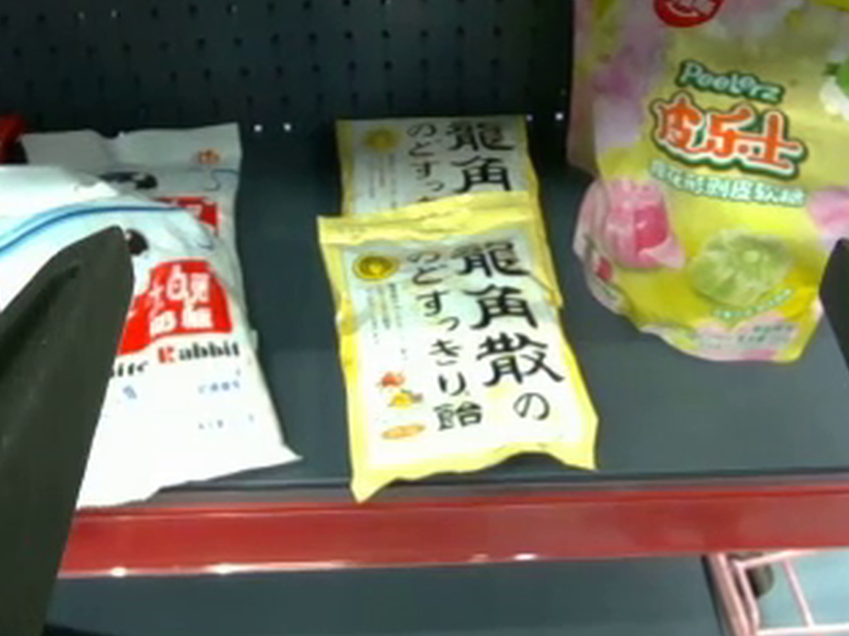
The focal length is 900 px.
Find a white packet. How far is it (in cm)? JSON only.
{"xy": [189, 416], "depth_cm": 42.0}
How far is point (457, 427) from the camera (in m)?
0.43
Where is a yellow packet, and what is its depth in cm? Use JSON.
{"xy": [462, 375], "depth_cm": 45.3}
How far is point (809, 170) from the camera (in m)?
0.41
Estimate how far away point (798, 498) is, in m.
0.45
